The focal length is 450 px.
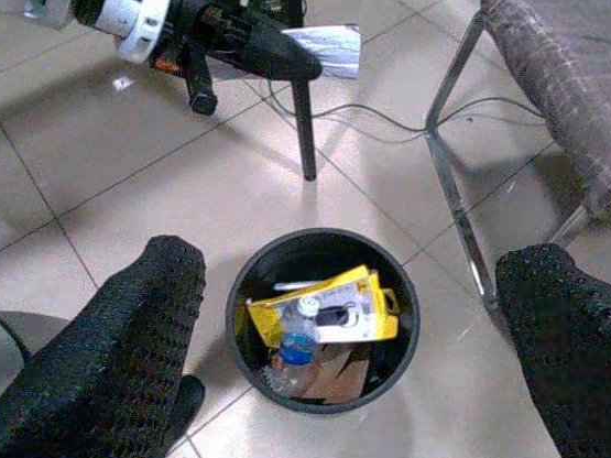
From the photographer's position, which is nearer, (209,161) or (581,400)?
(581,400)

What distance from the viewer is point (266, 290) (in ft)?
2.31

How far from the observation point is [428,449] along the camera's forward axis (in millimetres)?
741

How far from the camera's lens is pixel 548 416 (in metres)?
0.08

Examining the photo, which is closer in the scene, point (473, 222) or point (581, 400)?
point (581, 400)

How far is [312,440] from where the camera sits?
759 mm

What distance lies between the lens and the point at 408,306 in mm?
611

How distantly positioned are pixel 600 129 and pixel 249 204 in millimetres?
681

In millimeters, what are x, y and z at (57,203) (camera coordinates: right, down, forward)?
(-556, -58, 1018)

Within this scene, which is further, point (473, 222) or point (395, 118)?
point (395, 118)

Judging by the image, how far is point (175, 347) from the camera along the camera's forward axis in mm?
89

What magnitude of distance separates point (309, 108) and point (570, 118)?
0.44m

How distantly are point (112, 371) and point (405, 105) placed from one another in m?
1.15

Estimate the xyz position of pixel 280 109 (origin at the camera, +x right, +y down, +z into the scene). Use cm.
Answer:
(-6.3, -30.4, 113.0)

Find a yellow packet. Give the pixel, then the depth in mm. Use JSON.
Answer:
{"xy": [326, 308], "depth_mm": 669}

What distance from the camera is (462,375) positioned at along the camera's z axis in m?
0.80

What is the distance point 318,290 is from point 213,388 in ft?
1.03

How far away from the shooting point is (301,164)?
1041mm
